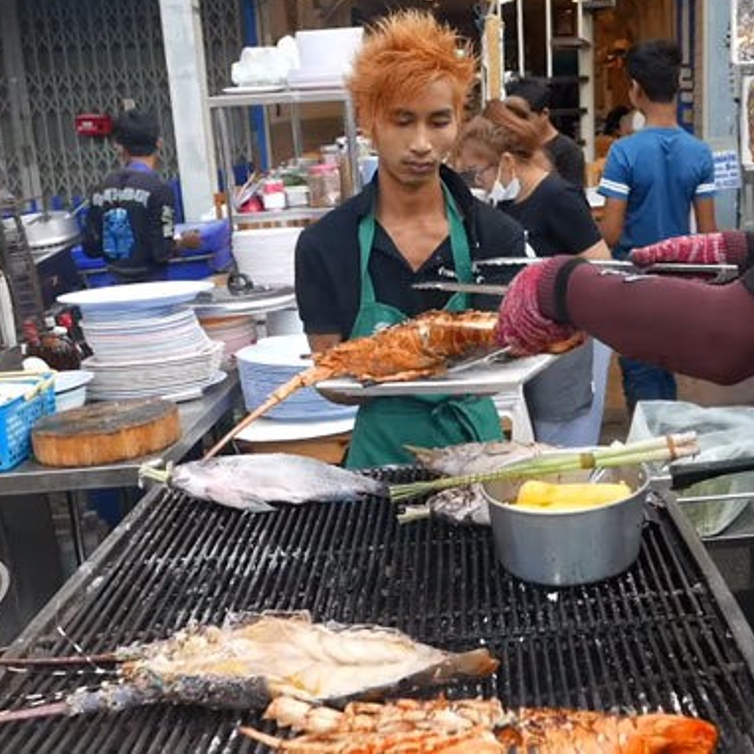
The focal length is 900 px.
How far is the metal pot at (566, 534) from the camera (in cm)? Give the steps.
Opposite edges: (489, 526), (643, 526)
True size ≈ 33.3 cm
Apparent size = 643 - 489 = 154 px
Distance from the camera = focal length × true size / apparent size = 900 × 33.3 / 154 = 194.6 cm
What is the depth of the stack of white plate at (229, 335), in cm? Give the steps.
Opposite edges: (200, 324), (256, 324)
True size ≈ 26.2 cm
Apparent size = 256 - 200 = 56 px
Distance from the camera = focal length × true size / apparent size = 900 × 26.2 / 56 = 421.1 cm
